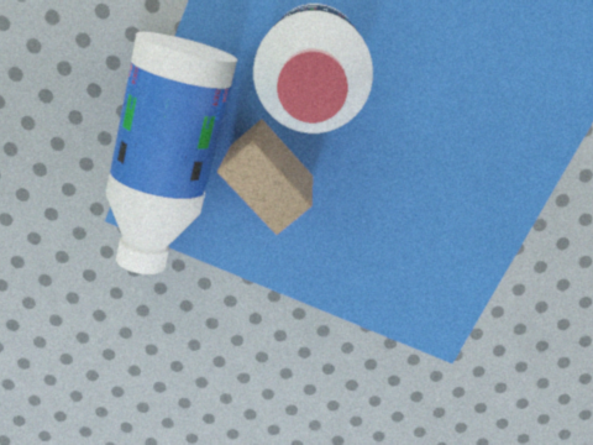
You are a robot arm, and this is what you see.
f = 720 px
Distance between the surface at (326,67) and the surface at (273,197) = 4.6 in
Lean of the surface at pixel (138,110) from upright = 58°
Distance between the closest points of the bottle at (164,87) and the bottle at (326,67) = 0.6 in
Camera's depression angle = 71°
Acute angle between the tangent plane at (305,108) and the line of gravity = 90°
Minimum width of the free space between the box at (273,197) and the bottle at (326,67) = 0.9 in
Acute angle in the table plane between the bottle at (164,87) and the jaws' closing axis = 74°
